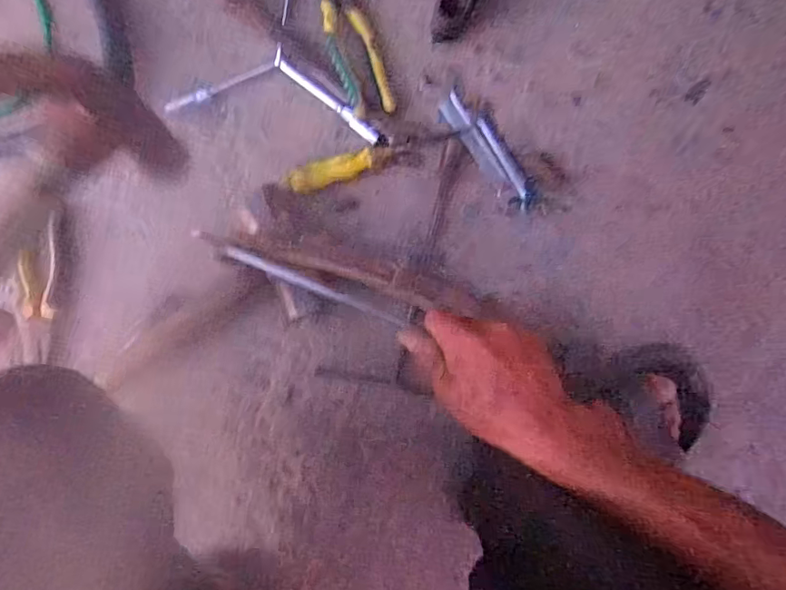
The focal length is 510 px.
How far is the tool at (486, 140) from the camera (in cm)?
54.6
